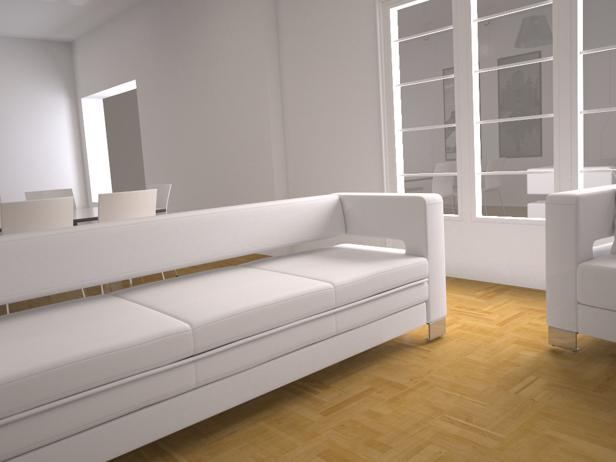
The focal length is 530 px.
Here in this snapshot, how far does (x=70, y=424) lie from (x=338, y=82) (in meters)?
4.28

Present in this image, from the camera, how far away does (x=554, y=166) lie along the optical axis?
3863mm

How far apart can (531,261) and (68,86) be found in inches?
353

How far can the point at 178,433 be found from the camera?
221cm

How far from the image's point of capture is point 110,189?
1033 cm

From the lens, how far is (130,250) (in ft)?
8.08

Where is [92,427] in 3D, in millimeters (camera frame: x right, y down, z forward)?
(-715, 689, 1769)

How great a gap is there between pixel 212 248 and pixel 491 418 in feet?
4.98

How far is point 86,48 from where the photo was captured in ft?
30.9

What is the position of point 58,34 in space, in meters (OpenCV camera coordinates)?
(-4.35, -3.23, 9.30)

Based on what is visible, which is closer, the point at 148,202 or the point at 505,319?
the point at 505,319

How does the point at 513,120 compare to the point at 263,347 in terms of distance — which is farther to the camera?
the point at 513,120

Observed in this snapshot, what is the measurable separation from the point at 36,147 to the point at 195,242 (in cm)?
829

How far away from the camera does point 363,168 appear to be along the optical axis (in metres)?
5.21

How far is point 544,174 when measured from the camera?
397 centimetres

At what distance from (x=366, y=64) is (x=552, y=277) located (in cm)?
294

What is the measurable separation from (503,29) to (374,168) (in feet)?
5.42

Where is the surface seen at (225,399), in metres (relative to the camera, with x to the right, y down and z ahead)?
(-0.32, 0.71, 2.11)

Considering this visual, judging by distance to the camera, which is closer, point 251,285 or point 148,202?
point 251,285

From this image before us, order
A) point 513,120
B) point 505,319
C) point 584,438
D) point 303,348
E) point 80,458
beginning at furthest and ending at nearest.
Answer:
point 513,120 → point 505,319 → point 303,348 → point 584,438 → point 80,458

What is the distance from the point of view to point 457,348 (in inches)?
117

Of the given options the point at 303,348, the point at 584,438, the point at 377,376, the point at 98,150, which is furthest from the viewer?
the point at 98,150

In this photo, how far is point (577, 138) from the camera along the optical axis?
372 centimetres
